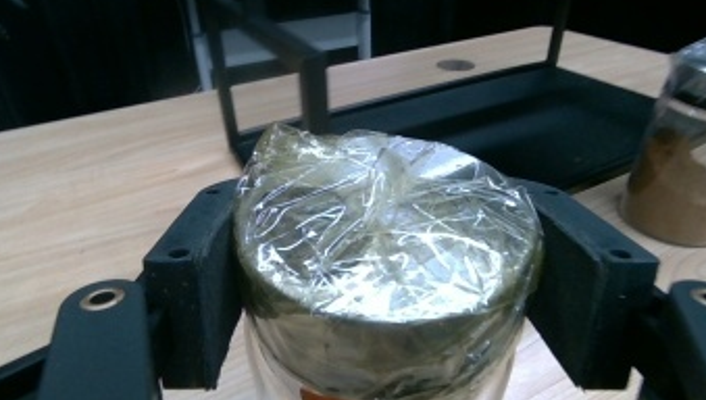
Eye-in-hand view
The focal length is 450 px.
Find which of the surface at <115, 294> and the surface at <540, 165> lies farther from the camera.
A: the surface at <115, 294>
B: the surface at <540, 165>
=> B
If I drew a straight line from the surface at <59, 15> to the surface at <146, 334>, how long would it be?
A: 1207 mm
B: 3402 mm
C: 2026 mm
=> C
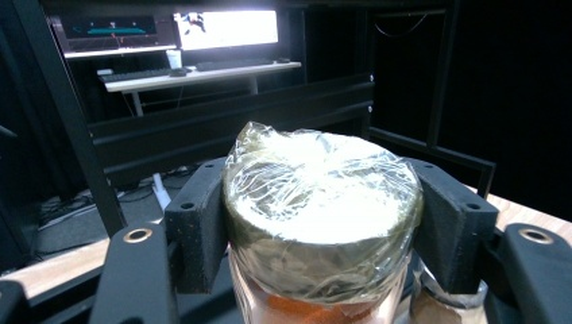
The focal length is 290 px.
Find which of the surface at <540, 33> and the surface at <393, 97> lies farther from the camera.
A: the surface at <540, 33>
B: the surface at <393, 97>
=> B
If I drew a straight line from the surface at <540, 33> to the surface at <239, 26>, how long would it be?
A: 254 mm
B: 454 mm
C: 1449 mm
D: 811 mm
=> C
